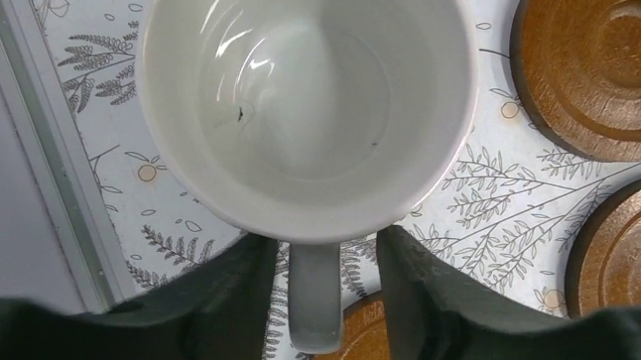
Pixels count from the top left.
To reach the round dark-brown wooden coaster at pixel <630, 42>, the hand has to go right.
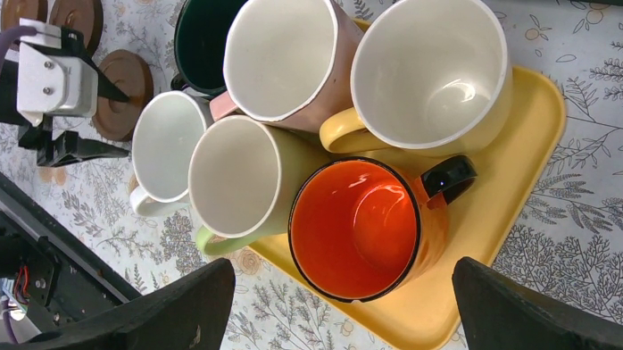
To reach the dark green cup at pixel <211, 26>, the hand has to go left.
